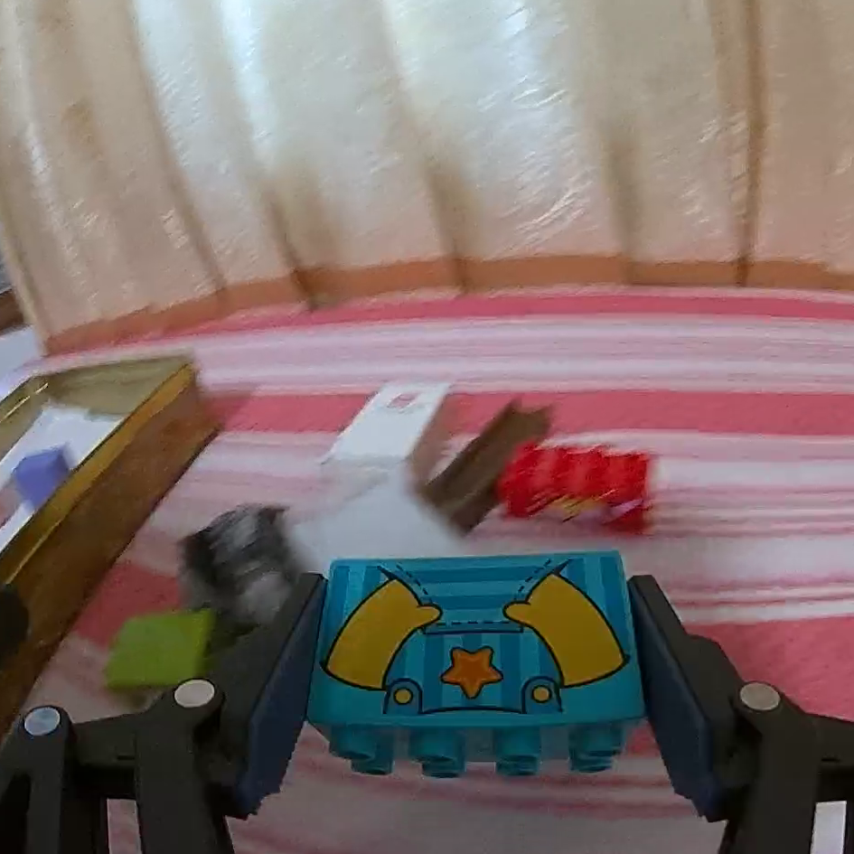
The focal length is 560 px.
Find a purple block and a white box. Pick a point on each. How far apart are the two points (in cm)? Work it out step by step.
Purple block: pixel (42, 472), depth ≈ 24.4 cm
White box: pixel (399, 431), depth ≈ 26.5 cm
Gap across the image ≈ 20.9 cm
Depth gap = 26.5 − 24.4 = 2.1 cm
Straight-line distance = √(gap across the image² + depth gap²) = √(20.9² + 2.1²) = 21.0 cm
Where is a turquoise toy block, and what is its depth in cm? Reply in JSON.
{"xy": [474, 660], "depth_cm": 9.8}
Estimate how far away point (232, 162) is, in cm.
43.4
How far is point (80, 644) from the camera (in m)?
0.19
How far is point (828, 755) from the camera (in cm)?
6.0
